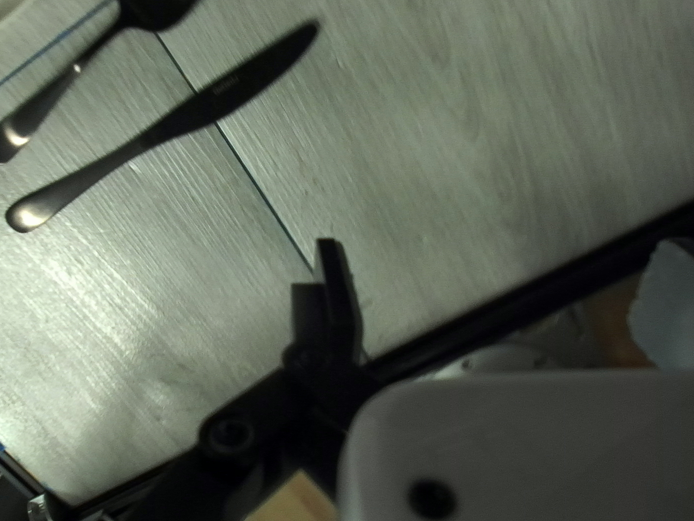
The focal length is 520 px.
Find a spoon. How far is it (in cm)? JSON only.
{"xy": [6, 145], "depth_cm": 33.6}
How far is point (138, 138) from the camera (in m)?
0.336
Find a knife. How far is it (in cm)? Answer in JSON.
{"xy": [243, 82], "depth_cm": 32.2}
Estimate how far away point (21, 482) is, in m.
0.463
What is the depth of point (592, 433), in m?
0.073
